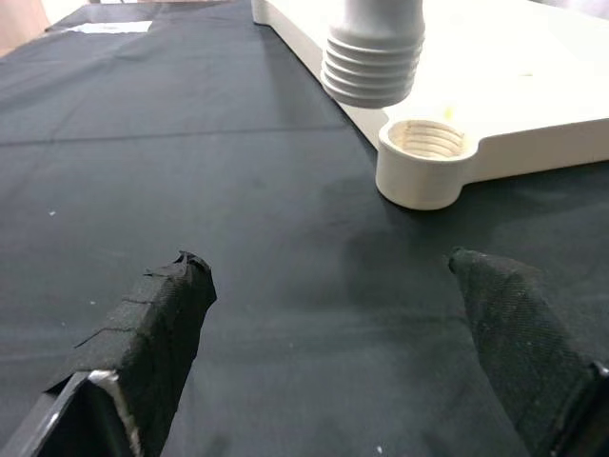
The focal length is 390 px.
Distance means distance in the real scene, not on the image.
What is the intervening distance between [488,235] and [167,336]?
0.633ft

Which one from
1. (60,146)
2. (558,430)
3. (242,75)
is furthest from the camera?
(242,75)

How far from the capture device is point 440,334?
170mm

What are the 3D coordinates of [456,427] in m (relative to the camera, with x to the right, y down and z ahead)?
(0.054, 0.073, 0.140)

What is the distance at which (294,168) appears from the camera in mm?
272

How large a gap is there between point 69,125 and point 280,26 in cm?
31.1

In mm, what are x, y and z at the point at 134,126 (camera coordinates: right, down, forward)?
(-148, -87, 326)

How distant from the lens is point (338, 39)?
170 mm

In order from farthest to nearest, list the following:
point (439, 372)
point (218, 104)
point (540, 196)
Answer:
point (218, 104), point (540, 196), point (439, 372)

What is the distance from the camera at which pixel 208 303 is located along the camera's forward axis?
10.3 centimetres

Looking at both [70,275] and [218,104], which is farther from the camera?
[218,104]

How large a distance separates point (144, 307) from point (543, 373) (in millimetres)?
73

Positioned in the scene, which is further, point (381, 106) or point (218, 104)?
point (218, 104)

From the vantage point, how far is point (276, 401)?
0.148 meters

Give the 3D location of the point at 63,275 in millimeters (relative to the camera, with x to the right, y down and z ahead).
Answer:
(-128, 25, 200)

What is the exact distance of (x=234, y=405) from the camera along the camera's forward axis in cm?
14.7

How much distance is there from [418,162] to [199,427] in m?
0.163

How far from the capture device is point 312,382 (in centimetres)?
15.4

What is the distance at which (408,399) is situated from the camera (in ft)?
0.487

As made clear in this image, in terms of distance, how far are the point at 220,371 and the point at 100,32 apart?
1.923 ft

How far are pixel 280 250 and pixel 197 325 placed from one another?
118mm

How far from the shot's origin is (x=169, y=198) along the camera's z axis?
0.248 meters

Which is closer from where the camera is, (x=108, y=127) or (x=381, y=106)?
(x=381, y=106)
